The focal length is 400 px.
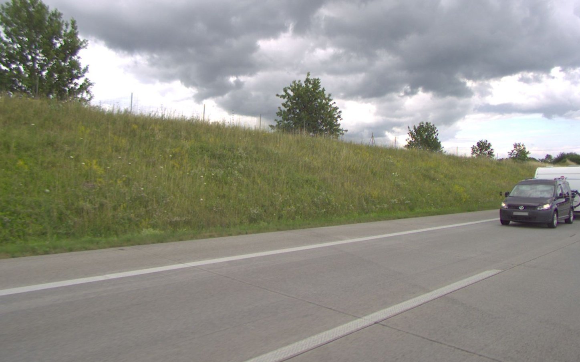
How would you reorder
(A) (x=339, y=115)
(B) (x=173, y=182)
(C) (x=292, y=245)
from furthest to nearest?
1. (A) (x=339, y=115)
2. (B) (x=173, y=182)
3. (C) (x=292, y=245)

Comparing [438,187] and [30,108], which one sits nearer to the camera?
[30,108]

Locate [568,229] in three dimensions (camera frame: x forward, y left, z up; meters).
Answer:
(13.87, -9.23, -1.57)

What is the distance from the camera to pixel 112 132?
63.2 ft

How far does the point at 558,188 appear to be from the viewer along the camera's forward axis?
51.4 feet

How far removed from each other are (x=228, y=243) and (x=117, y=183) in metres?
7.12

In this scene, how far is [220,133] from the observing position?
24795 millimetres

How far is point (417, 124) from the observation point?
6072 cm

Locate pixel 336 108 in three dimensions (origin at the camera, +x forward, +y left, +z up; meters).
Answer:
(41.69, -4.78, 7.25)

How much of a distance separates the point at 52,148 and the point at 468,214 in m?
19.3

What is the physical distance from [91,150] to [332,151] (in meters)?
17.9

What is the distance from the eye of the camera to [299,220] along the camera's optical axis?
15945mm

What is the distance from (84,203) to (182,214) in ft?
11.4

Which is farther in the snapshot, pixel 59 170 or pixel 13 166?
pixel 59 170

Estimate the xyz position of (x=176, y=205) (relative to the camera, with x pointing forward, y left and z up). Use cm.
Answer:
(1471, 426, -87)

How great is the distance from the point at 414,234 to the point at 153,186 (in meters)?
9.57

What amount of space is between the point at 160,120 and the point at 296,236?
48.0 feet

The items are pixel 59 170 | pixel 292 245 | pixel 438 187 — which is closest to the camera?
pixel 292 245

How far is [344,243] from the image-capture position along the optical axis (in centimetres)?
1008

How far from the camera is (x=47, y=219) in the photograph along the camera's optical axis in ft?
37.4

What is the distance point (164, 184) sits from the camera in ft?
51.6

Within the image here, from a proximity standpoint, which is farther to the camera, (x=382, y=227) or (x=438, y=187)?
(x=438, y=187)

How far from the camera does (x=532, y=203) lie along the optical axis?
1507 centimetres
